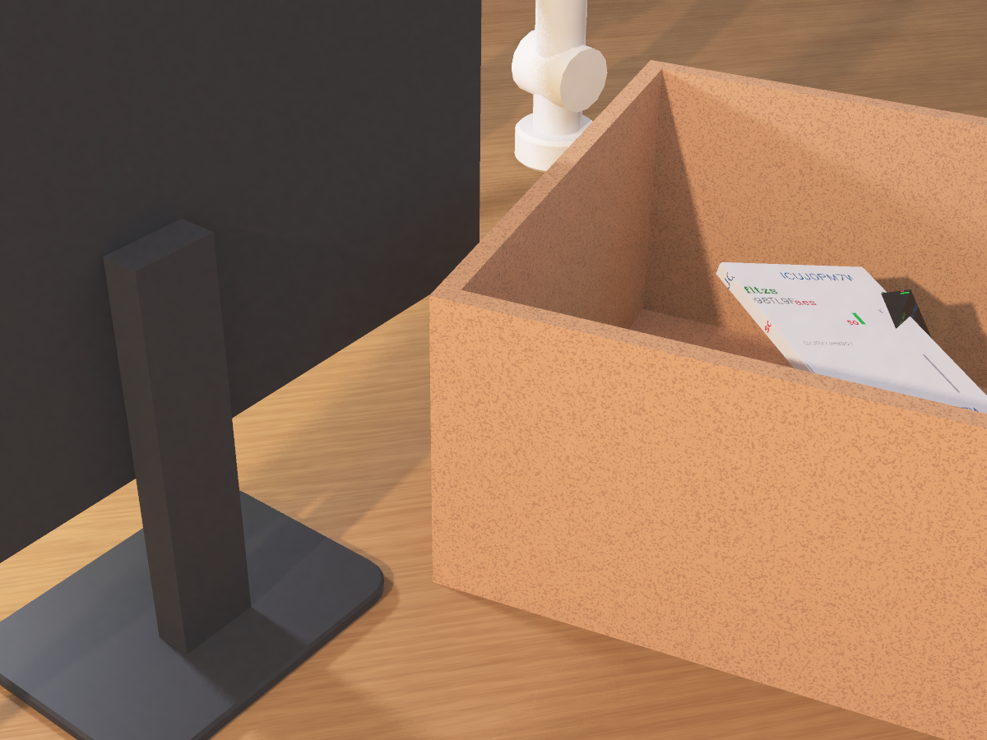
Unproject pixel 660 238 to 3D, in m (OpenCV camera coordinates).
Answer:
(0.138, -0.109, 1.249)

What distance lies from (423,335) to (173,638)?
0.405 meters

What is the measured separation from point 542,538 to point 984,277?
438 millimetres

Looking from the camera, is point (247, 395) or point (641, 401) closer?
point (641, 401)

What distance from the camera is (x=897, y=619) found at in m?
0.861

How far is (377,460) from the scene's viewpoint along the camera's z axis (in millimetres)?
1112

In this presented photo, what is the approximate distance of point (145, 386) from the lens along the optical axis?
82.2 cm

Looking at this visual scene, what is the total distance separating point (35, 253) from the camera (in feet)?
2.483

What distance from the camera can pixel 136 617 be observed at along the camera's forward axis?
0.956 metres

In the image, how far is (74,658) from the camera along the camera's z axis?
3.033 ft

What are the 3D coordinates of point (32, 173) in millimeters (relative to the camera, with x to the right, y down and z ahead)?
(-225, -96, 738)

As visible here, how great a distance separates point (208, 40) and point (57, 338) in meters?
0.176

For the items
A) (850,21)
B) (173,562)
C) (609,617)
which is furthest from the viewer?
(850,21)

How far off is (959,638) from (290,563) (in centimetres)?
42.4

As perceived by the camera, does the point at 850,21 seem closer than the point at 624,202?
No

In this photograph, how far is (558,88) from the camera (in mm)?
1455

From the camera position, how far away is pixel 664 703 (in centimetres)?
91.3
